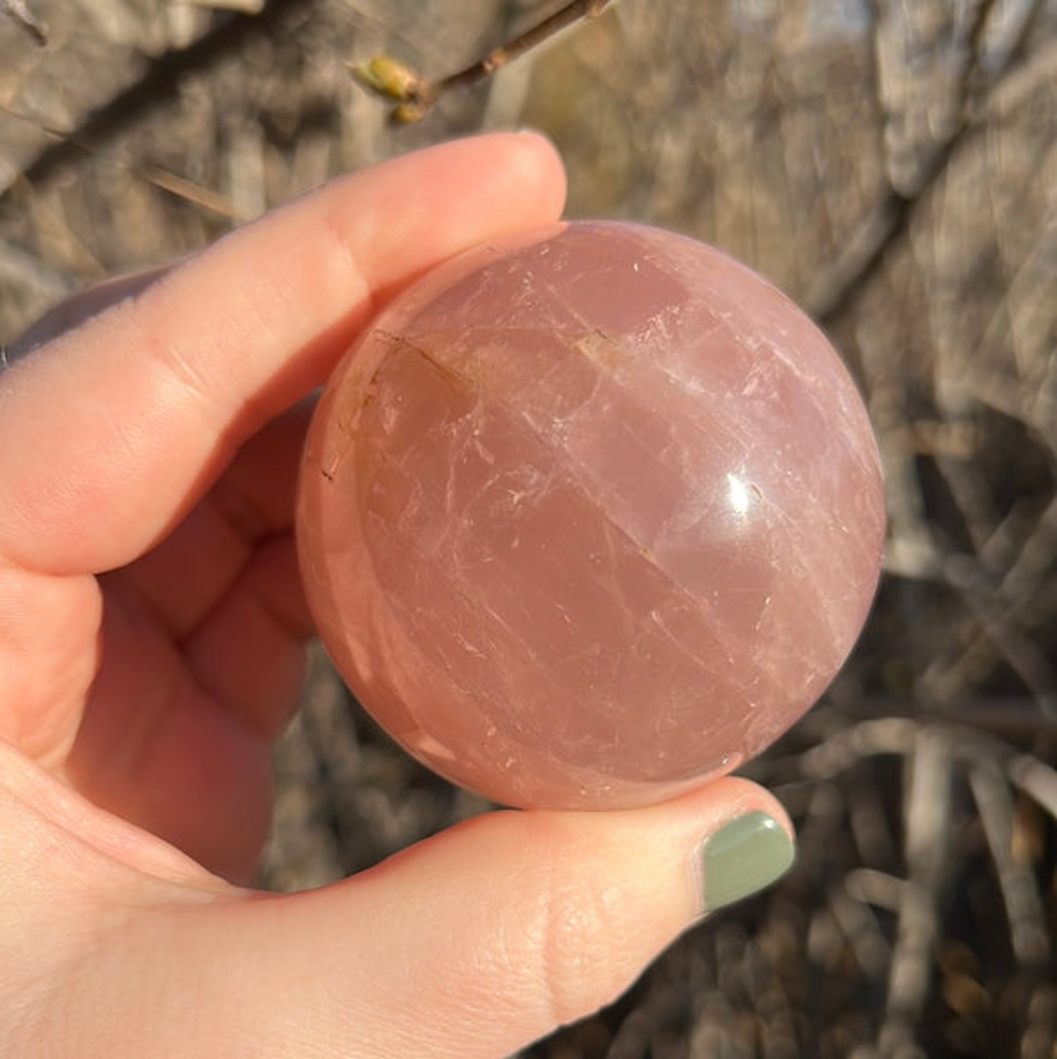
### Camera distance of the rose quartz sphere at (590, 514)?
Around 15.8 centimetres

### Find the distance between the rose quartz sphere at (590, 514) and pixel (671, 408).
Around 1.4 centimetres

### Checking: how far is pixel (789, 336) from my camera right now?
Around 17.1 centimetres

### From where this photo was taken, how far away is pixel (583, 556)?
Around 15.8 centimetres

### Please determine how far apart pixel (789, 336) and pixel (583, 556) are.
Around 3.5 centimetres

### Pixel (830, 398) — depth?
Around 17.0 centimetres

